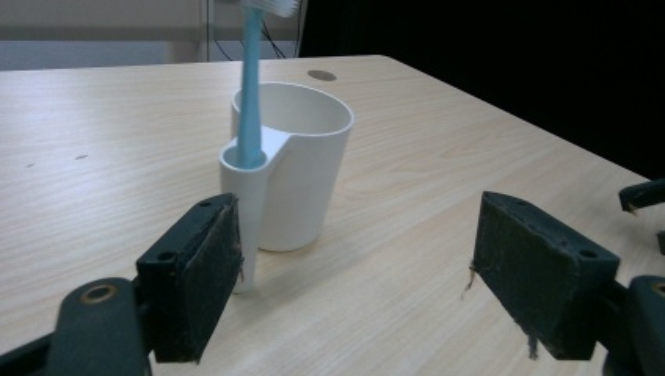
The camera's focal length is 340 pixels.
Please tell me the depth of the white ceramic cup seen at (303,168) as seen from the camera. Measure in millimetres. 194 mm
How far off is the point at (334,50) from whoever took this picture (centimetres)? 159.4 cm
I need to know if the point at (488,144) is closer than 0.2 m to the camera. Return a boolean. False
